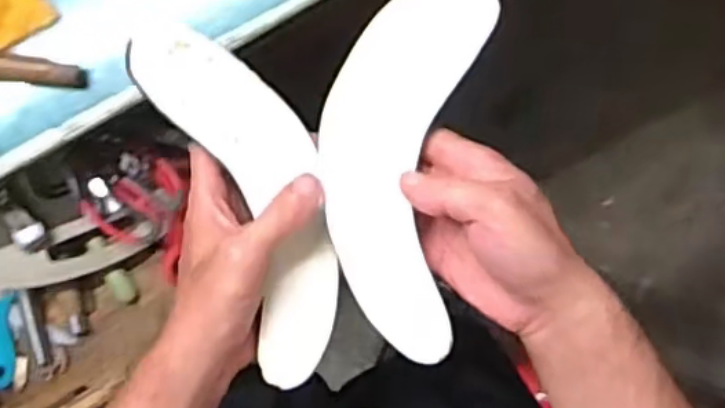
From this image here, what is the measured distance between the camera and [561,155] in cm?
158.6

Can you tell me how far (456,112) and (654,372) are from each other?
1175 millimetres

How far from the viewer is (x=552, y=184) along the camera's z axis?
1598 mm

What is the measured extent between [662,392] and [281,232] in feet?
0.722

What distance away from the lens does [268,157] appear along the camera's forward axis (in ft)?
1.533

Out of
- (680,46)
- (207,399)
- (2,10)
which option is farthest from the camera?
(680,46)

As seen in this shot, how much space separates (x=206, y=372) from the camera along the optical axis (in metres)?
0.444

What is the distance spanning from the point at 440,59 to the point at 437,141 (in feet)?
0.148

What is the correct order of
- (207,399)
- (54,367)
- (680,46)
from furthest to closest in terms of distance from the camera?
(680,46) > (54,367) > (207,399)

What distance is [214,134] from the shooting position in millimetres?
462

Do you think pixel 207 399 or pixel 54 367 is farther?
pixel 54 367

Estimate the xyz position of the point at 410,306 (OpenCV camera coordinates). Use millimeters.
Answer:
(28, 61, 472)

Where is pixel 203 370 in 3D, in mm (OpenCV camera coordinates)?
(-89, 93, 443)

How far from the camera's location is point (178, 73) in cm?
46.0

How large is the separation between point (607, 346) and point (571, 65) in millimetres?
1187

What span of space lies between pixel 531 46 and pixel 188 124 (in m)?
1.191

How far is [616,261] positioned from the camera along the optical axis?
5.170 feet

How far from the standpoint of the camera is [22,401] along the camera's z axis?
81.0cm

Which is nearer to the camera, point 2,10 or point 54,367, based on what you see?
point 2,10

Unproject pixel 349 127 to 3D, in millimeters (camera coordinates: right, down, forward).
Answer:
(-8, -41, 452)

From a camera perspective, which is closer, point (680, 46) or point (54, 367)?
point (54, 367)

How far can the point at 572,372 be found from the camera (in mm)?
440

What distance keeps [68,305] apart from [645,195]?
44.30 inches
